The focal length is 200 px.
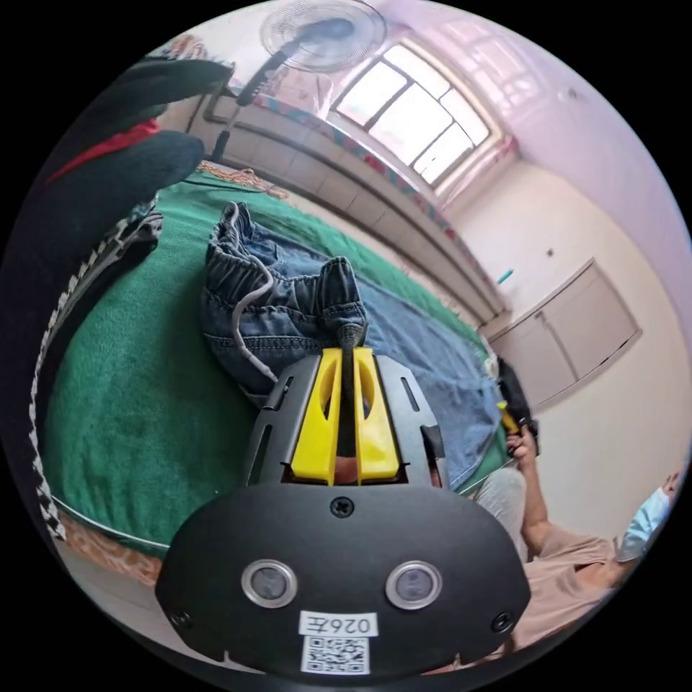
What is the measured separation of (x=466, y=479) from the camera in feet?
1.15

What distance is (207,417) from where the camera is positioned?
0.554ft

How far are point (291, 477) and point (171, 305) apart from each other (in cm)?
25.9

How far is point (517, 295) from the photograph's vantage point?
84.01 inches

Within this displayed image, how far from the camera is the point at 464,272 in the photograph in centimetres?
168.0

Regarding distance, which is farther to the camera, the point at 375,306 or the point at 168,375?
the point at 375,306

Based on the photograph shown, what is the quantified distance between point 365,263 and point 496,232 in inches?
130.44

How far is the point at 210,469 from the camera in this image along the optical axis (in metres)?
0.15

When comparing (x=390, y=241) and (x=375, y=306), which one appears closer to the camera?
(x=375, y=306)

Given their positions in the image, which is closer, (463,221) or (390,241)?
(390,241)

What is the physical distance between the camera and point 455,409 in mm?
448

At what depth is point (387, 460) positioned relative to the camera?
0.07 m

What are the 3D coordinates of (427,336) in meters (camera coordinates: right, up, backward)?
(0.235, 0.047, -0.573)

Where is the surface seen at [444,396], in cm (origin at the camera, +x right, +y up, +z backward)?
(22.9, -10.3, -44.2)

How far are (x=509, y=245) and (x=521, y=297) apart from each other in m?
0.86

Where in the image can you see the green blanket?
(144, 404)

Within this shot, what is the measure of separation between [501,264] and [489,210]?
1.10 meters

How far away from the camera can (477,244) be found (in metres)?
2.61
